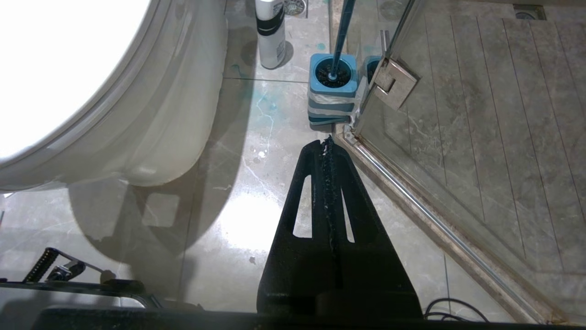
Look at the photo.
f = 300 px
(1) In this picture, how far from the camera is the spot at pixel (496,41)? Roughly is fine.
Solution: I'd say 13in.
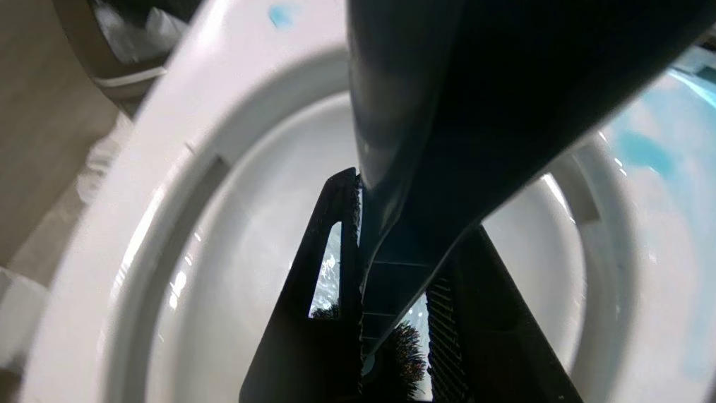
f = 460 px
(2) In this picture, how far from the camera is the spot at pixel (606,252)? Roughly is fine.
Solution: I'd say 12in.
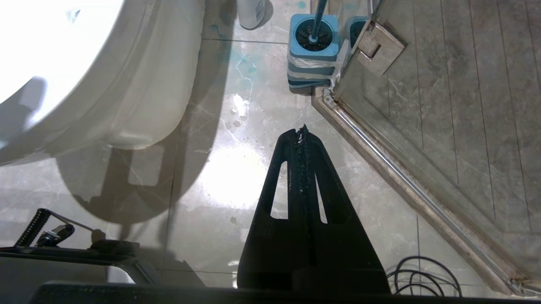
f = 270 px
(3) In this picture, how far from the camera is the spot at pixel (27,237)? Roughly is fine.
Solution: I'd say 23in.
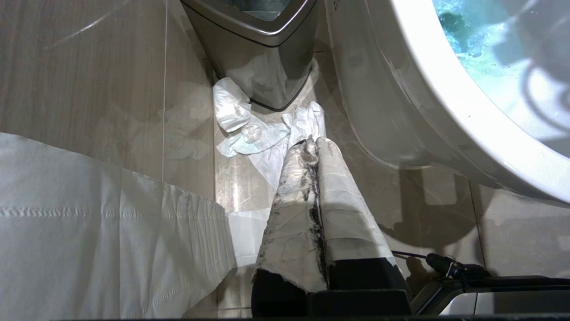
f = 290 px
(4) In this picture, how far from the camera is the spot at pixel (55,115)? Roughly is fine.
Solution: I'd say 9in.
